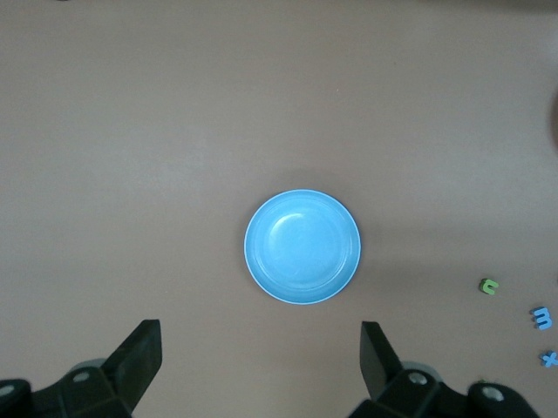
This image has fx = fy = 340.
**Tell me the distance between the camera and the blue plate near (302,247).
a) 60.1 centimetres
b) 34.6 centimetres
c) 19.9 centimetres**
a)

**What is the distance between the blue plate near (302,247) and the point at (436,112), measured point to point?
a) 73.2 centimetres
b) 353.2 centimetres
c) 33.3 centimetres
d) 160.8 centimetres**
c)

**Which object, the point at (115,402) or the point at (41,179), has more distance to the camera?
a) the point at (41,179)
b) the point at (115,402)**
a)

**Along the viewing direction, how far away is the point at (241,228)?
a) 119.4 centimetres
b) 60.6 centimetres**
b)

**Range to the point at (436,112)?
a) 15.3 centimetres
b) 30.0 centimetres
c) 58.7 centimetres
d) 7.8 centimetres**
c)

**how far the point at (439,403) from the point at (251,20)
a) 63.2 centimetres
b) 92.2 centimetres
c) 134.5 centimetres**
a)

